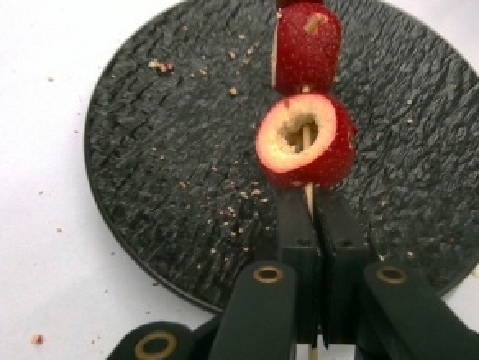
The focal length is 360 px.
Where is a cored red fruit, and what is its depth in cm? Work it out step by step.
Position in the image: (294, 166)
Edge pixels: (256, 142), (351, 138)
Size in pixels = √((351 - 256)² + (142 - 138)²) = 95 px
Real size ≈ 2.8 cm
Distance = focal length · real size / size in pixels = 360 · 2.8 / 95 = 10.6 cm
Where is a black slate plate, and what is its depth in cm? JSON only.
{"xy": [184, 193], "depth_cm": 16.4}
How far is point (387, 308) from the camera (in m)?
0.06
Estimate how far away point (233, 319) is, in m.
0.06
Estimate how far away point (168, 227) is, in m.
0.15
